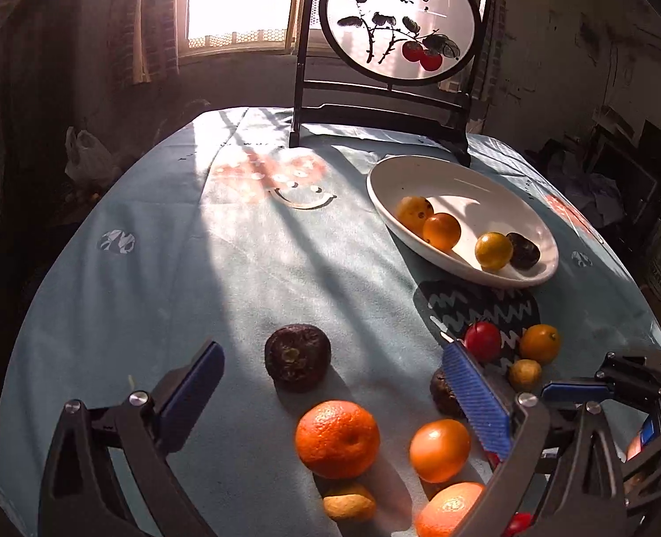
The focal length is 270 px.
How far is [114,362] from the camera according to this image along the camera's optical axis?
14.2cm

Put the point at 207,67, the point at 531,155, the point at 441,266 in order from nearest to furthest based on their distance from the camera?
1. the point at 441,266
2. the point at 207,67
3. the point at 531,155

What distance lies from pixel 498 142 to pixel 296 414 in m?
0.863

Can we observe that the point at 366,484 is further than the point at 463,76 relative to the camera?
No

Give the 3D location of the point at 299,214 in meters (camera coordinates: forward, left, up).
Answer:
(0.280, 0.032, 0.057)

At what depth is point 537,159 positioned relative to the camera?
0.968 meters

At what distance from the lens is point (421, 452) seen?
116 mm

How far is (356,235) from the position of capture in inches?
10.50

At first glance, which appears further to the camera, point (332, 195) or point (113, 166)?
point (113, 166)

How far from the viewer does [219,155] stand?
1.136 ft

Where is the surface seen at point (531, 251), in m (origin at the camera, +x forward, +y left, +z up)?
(0.241, -0.222, 0.018)

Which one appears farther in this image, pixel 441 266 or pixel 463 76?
pixel 463 76

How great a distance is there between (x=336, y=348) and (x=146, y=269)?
17.7 cm

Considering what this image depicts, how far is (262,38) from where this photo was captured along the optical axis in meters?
0.735

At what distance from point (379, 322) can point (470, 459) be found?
0.124 m

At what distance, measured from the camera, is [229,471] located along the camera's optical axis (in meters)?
0.115

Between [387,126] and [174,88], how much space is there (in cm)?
94.8

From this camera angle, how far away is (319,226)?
270mm

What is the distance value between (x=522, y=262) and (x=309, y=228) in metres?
0.233

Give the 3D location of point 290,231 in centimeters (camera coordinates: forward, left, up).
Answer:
(26.0, 3.9, 3.6)

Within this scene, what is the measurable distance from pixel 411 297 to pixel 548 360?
136 millimetres

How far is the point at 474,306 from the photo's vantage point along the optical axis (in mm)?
220

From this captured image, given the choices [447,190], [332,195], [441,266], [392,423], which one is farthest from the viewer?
[447,190]
